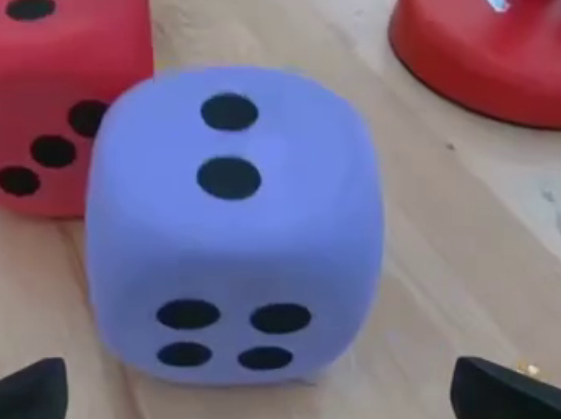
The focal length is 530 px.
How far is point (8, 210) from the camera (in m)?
0.23
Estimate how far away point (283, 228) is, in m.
0.13
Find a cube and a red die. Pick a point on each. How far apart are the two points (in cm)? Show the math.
Cube: at (234, 205), depth ≈ 13.2 cm
Red die: at (30, 59), depth ≈ 16.7 cm
Gap across the image ≈ 8.3 cm
Depth gap = 16.7 - 13.2 = 3.5 cm
Total distance = √(gap across the image² + depth gap²) = √(8.3² + 3.5²) = 9.0 cm
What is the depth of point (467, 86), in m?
0.27
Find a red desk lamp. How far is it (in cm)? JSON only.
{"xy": [550, 60], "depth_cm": 26.1}
